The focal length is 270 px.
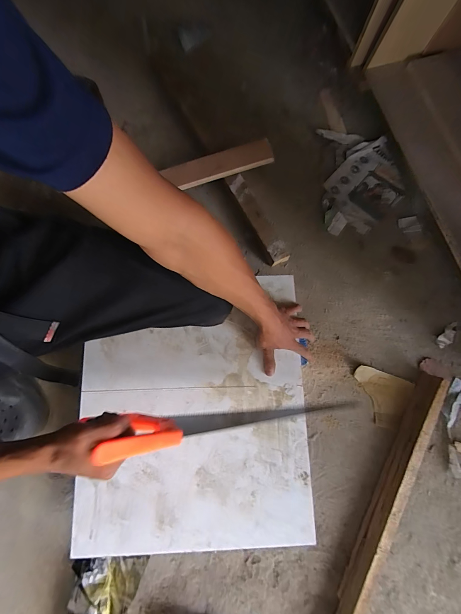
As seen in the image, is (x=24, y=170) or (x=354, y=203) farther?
(x=354, y=203)

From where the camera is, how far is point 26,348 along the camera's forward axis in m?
0.363

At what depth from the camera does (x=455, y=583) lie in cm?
53.7

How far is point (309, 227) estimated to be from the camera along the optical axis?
67.7 centimetres

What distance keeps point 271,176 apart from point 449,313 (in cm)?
55.7

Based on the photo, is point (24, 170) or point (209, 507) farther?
point (209, 507)

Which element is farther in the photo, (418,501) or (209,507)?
(418,501)

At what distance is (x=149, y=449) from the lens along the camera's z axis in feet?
1.036

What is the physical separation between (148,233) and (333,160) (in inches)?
26.14

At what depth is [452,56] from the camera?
2.313 feet

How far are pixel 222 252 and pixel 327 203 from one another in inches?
19.24

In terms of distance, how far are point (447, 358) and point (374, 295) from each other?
0.213 metres

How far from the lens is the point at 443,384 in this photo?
0.569 m

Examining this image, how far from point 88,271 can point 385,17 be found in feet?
3.181

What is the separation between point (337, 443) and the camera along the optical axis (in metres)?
0.584

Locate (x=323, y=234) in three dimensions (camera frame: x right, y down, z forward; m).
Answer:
(0.235, -0.184, 0.677)

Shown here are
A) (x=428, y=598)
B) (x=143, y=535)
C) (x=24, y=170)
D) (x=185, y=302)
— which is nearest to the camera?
(x=24, y=170)

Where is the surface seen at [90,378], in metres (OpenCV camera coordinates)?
(-0.271, 0.139, 0.518)

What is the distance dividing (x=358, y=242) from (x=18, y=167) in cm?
68.4

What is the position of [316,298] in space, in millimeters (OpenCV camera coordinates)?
(207, -21, 641)

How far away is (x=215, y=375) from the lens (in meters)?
0.519

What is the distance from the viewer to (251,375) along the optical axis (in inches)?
20.53

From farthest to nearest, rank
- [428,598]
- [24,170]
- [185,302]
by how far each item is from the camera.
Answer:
[428,598], [185,302], [24,170]
